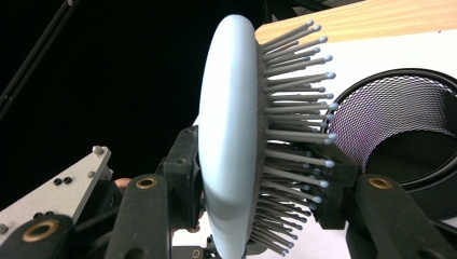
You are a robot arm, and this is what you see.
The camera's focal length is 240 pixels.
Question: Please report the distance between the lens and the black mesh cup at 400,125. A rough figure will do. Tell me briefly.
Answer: Around 9 inches.

